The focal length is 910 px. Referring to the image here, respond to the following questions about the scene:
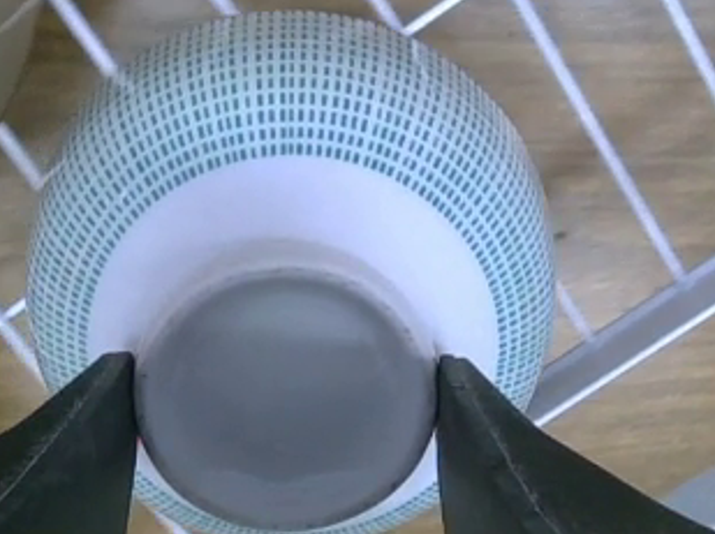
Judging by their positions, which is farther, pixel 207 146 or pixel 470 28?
pixel 470 28

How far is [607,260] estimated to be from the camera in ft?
0.84

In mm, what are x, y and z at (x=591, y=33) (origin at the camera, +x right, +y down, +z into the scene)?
(60, -61, 236)

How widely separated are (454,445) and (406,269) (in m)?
0.04

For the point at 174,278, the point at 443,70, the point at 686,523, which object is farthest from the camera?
the point at 443,70

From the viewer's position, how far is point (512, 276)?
16.0 centimetres

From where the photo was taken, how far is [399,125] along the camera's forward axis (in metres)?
0.15

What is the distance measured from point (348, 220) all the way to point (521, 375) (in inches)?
2.00

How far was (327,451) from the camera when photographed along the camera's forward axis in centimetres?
13.4

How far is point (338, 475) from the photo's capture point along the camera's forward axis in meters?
0.14

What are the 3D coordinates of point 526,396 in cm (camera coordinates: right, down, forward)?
(3.2, 2.5, 17.6)

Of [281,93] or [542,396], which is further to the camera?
[542,396]

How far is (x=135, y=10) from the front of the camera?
223 mm

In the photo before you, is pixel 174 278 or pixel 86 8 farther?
pixel 86 8

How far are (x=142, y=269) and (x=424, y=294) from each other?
4.4 cm

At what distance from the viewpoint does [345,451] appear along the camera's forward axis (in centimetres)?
13.4

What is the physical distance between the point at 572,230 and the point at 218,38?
132 millimetres

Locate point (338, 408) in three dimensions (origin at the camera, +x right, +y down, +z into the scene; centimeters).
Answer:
(-0.3, 2.1, 13.3)

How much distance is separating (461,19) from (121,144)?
11.5cm

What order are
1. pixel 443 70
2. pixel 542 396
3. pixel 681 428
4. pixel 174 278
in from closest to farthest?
pixel 174 278 < pixel 443 70 < pixel 542 396 < pixel 681 428

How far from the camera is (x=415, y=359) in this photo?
5.25 inches

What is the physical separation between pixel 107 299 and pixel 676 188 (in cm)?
16.9

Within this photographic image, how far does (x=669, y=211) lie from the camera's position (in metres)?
0.25
